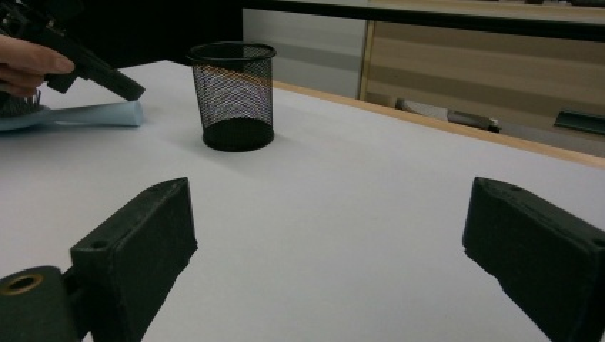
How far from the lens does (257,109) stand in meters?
0.32

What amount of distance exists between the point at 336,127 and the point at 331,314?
0.27 meters

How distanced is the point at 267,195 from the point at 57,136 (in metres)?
0.27

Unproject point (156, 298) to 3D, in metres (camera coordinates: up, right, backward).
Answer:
(-0.031, -0.035, -0.074)

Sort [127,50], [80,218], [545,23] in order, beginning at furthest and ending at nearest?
[127,50], [545,23], [80,218]

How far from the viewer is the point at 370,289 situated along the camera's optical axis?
0.19m

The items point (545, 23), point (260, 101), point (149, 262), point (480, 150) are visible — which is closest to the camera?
point (149, 262)

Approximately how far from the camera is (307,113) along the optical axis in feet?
1.45

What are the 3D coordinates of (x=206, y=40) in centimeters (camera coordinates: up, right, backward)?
(61.5, -45.2, -146.0)

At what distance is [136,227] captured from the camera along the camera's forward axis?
0.07m

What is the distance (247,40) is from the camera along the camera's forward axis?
1780 mm

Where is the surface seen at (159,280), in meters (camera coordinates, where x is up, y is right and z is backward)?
(-0.027, -0.034, -0.075)

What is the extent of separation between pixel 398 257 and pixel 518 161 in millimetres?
222

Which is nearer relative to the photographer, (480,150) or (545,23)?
(480,150)

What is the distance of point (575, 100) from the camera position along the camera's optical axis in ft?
3.63

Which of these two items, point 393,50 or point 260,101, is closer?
point 260,101

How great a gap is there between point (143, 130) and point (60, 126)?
0.10 metres

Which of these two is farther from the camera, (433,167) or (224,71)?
(433,167)

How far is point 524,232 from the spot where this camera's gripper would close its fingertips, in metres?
0.06

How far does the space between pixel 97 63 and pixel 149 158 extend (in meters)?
0.13

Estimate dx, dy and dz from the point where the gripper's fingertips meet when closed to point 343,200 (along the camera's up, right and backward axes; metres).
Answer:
(-0.019, 0.027, -0.154)

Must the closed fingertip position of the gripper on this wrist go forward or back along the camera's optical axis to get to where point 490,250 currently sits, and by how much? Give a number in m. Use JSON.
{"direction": "back", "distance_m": 0.025}

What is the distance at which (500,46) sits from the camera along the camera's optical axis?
116.2 centimetres

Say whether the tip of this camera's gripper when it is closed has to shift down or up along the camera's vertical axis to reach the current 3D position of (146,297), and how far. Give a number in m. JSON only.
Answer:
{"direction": "down", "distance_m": 0.022}

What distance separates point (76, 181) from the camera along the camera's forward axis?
0.906 feet

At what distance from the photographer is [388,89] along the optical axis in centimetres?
149.1

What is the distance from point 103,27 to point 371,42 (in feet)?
3.82
